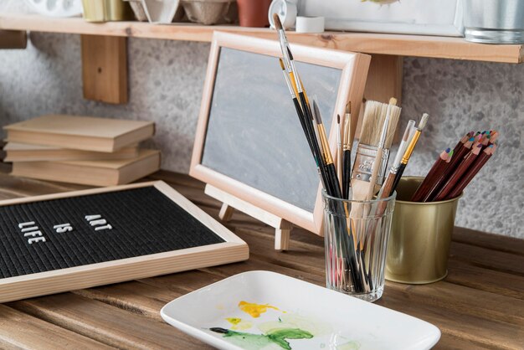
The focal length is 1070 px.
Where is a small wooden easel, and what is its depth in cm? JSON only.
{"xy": [254, 213], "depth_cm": 128.5}
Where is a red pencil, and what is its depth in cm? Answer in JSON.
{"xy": [449, 169], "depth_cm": 116.6}
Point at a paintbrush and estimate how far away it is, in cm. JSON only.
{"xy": [305, 127], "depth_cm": 112.5}
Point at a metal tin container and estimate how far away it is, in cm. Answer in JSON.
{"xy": [419, 237], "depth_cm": 115.0}
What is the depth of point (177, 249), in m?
1.213
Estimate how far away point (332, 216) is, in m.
1.108
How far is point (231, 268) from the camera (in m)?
1.213
